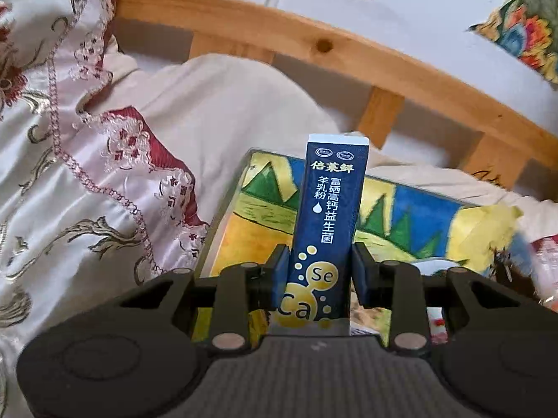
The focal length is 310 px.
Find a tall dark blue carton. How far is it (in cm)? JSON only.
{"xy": [328, 221], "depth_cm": 14.4}
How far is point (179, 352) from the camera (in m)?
0.052
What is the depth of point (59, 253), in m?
0.143
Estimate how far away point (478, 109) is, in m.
0.413
